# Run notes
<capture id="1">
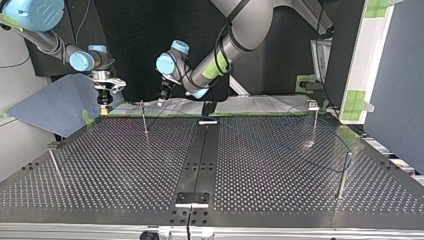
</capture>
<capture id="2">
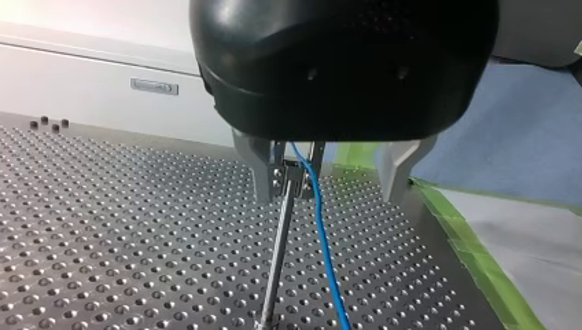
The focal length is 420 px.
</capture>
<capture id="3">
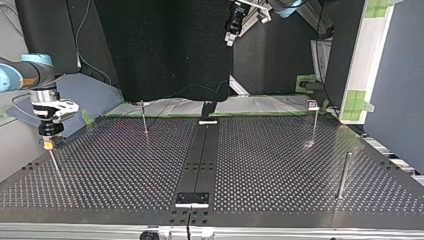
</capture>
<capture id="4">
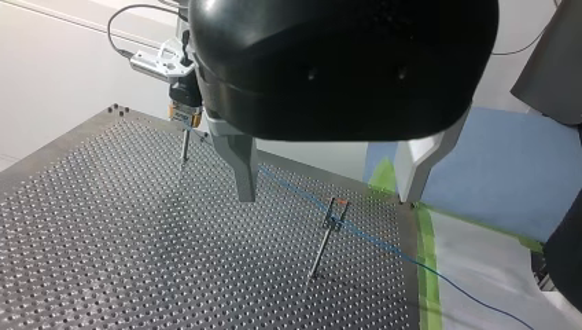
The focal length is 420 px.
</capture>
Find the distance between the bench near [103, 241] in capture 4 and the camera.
68.0 centimetres
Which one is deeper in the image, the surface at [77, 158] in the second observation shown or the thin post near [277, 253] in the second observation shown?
the surface at [77, 158] in the second observation shown
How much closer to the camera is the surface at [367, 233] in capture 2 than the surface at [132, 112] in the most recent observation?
61.8 centimetres
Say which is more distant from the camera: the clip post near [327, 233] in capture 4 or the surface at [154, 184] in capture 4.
the surface at [154, 184] in capture 4
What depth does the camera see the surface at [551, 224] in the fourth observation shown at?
114.0 centimetres
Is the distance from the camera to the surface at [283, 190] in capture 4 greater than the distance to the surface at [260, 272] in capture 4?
yep
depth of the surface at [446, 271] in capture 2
41.6 centimetres
